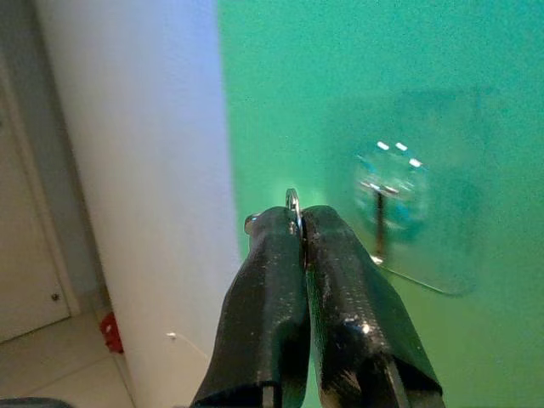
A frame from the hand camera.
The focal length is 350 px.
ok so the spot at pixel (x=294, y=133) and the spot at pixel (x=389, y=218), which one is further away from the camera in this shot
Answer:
spot at pixel (x=294, y=133)
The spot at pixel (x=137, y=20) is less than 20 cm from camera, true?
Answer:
no
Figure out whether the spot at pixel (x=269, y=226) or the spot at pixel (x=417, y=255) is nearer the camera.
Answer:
spot at pixel (x=269, y=226)
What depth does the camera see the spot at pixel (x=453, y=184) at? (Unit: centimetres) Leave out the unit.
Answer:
9
